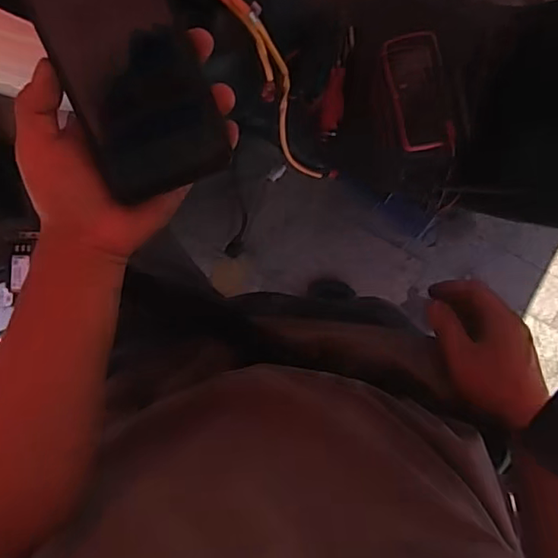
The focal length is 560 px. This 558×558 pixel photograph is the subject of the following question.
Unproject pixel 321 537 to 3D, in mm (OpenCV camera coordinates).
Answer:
(20, 123, 286)

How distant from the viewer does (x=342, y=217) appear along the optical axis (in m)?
1.154

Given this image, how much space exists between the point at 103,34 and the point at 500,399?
37.7 centimetres

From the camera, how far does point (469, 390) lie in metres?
0.454

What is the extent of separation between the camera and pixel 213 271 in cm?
110.3

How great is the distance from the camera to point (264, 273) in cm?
116.0

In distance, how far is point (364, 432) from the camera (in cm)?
36.1

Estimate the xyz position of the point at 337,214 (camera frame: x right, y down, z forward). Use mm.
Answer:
(120, -134, 1150)

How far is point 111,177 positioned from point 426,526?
25.3 cm

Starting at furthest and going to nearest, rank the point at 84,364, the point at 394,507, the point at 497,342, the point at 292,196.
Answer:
the point at 292,196 > the point at 497,342 > the point at 84,364 > the point at 394,507

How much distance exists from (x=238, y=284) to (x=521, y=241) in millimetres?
600

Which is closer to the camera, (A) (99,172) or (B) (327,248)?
(A) (99,172)

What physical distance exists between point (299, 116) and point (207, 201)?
0.299 m

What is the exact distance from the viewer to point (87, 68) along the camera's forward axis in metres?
0.304

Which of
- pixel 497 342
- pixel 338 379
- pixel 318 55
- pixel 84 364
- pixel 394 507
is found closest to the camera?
pixel 394 507

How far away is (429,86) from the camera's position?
0.884 metres

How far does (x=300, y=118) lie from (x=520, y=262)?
23.03 inches

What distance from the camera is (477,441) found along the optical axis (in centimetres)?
40.3

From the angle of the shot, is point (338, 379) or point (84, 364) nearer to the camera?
point (84, 364)

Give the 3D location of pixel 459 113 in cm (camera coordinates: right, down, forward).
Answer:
(29.7, -27.4, 91.6)

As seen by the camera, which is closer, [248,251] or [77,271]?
[77,271]

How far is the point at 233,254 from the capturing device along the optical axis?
113.3 cm

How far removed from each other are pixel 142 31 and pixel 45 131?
0.079 meters
